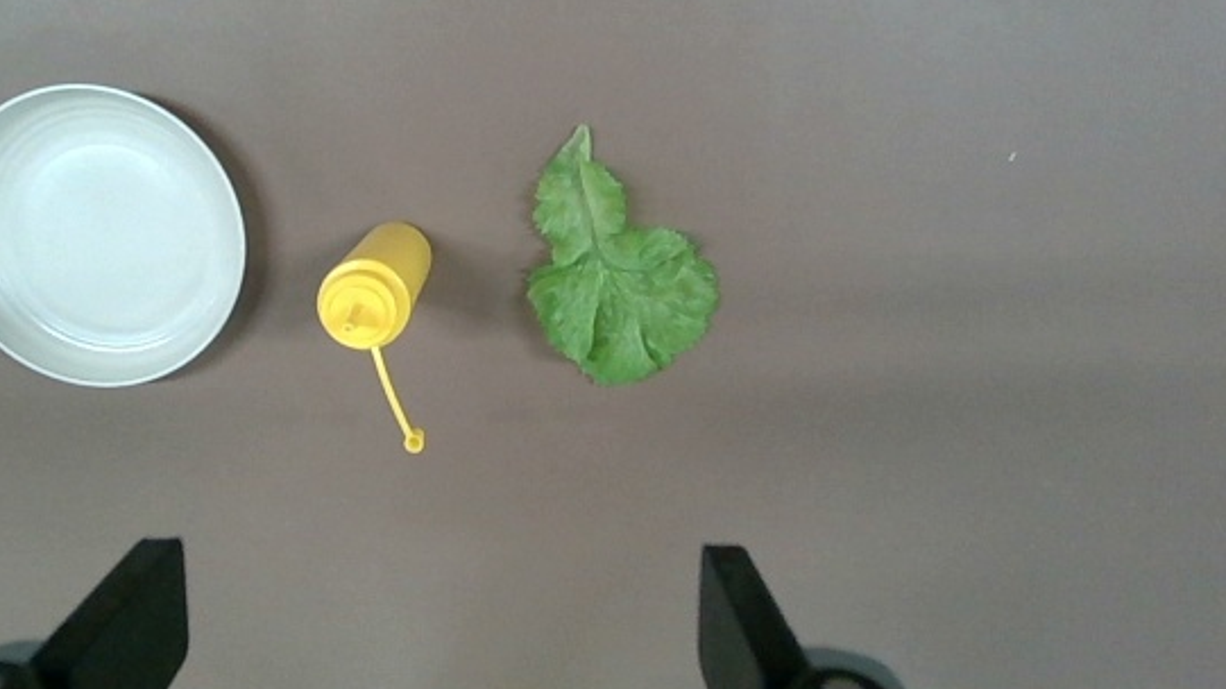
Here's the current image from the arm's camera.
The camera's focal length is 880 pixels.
the green lettuce leaf length estimate (cm) ... 14.4
estimated 3D distance, the yellow squeeze bottle at (372, 284) to the beige plate at (91, 232) (cm) ... 25.6
the green lettuce leaf span across (cm) ... 9.3
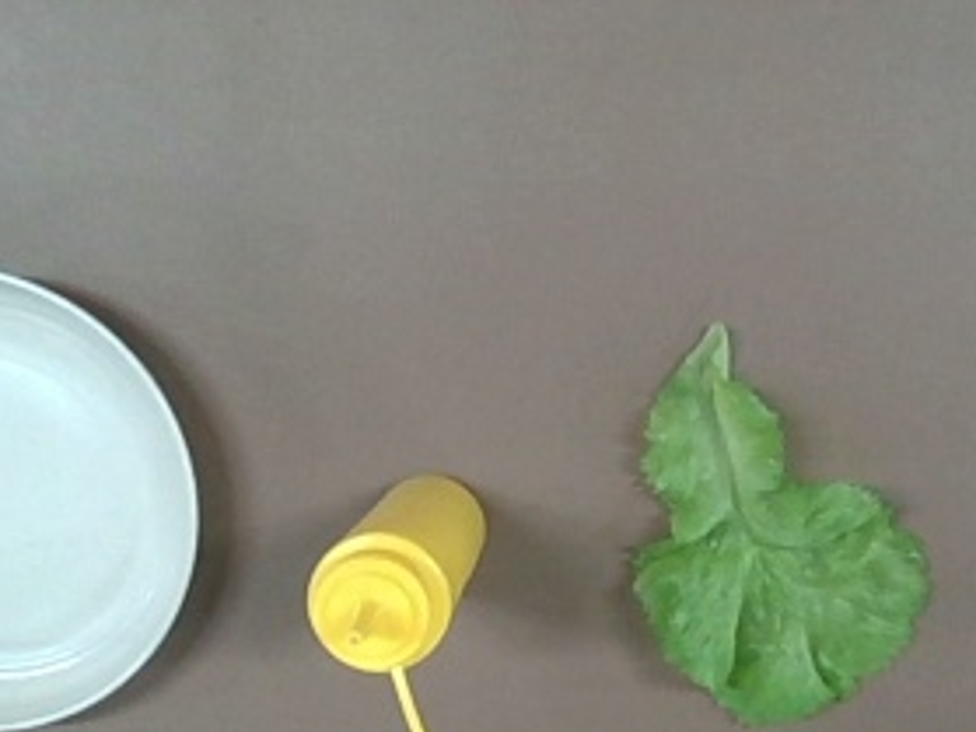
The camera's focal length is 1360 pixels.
estimated 3D distance, the green lettuce leaf at (771, 558) to the yellow squeeze bottle at (404, 572) (cm) ... 19.0
